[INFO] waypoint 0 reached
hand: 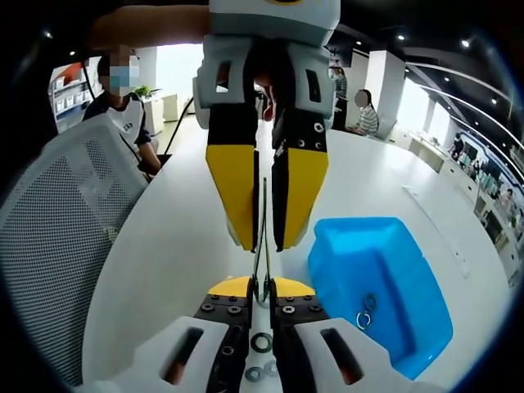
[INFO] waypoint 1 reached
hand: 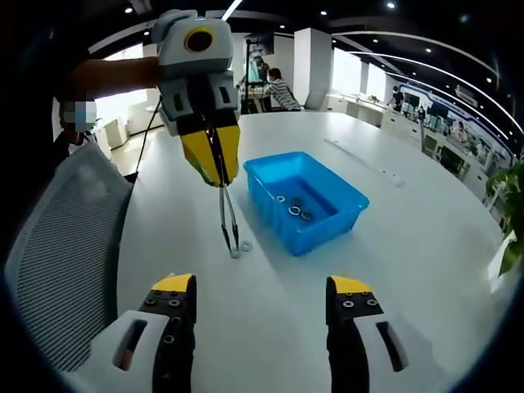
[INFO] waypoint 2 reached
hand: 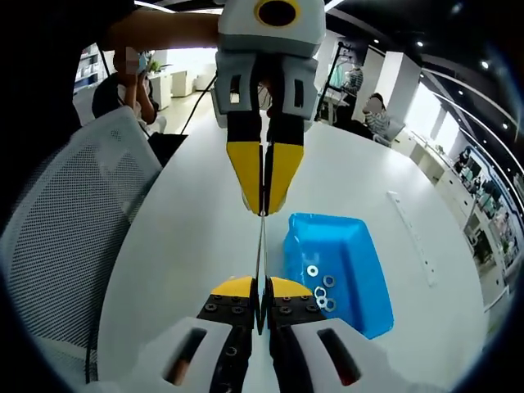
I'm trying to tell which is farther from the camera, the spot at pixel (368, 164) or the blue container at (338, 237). the spot at pixel (368, 164)
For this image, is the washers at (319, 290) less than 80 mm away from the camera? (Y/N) N
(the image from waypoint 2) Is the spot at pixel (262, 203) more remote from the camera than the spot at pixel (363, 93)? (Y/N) N
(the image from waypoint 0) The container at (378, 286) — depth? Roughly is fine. about 144 mm
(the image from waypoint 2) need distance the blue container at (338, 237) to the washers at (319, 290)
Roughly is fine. about 89 mm
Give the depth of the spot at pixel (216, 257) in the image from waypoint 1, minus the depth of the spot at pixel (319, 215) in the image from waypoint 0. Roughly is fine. -37 mm
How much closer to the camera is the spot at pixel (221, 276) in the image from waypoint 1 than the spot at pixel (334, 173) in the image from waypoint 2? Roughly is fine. 227 mm
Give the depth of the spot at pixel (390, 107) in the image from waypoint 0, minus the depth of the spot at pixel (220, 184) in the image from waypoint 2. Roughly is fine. 2501 mm
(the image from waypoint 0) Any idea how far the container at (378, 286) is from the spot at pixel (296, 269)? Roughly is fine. about 100 mm
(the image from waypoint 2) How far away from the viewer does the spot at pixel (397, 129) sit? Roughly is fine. about 1543 mm
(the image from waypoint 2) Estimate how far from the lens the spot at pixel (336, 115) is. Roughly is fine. about 2023 mm
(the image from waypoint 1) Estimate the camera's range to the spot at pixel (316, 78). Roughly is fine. about 3304 mm
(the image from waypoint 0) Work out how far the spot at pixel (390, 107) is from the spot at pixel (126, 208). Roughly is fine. about 4674 mm
